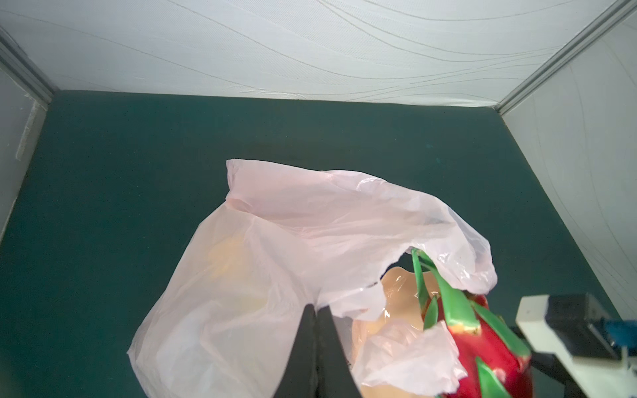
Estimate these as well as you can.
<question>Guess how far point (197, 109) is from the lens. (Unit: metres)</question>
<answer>0.490 metres</answer>
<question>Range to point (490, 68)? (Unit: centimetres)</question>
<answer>56.5 centimetres</answer>
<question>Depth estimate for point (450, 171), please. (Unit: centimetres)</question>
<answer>55.2 centimetres</answer>
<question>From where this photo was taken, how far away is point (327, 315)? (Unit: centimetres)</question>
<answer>8.6 centimetres</answer>
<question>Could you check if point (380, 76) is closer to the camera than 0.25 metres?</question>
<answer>no</answer>
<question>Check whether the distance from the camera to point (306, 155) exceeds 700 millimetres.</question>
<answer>no</answer>
